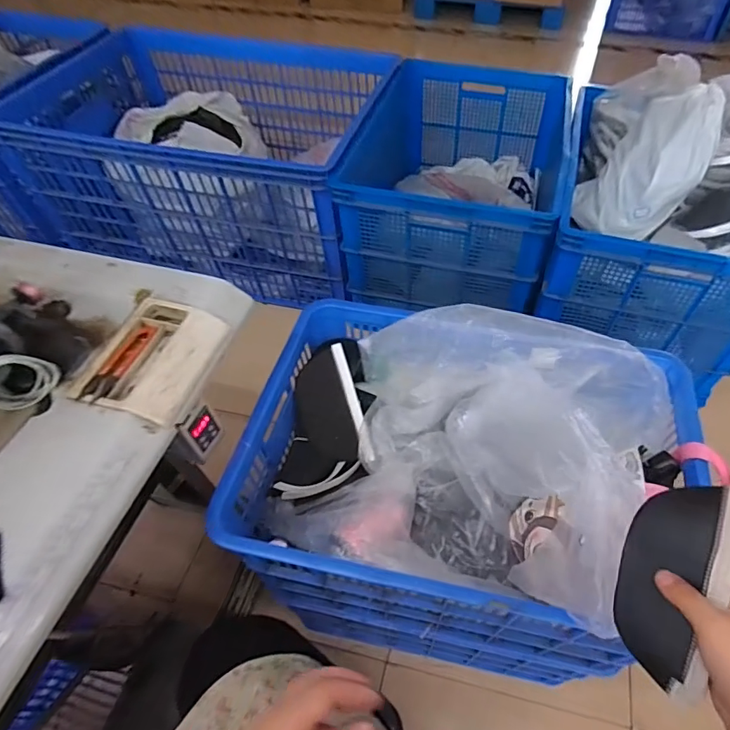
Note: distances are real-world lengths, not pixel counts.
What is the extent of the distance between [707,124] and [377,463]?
1147 mm

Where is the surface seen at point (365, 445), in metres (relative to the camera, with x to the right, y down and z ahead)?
(0.005, 0.123, 0.695)

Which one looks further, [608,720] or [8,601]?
[608,720]

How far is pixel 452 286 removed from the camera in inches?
52.35

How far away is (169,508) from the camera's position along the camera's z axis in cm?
109.3

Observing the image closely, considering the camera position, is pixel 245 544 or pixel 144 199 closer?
pixel 245 544

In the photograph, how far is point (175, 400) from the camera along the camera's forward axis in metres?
0.514

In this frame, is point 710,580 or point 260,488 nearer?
point 710,580

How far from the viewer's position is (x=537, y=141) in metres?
1.615

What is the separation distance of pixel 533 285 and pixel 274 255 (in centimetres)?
78.5

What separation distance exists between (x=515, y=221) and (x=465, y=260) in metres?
0.179

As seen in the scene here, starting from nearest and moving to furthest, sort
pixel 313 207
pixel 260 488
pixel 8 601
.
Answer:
pixel 8 601 → pixel 260 488 → pixel 313 207

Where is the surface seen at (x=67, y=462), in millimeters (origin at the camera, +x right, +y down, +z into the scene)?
(-273, 92, 458)

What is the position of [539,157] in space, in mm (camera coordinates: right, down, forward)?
(623, -727, 1623)

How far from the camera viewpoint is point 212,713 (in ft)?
1.539

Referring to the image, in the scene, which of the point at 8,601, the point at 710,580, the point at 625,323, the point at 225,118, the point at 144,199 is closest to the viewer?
the point at 710,580

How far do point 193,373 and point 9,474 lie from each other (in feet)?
0.595

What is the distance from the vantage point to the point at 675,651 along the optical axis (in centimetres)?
34.0

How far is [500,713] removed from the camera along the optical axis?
945 millimetres

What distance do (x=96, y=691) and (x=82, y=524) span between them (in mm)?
826

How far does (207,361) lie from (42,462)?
178 millimetres

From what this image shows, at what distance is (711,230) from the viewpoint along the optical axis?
118.5cm

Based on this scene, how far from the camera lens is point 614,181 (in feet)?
3.888
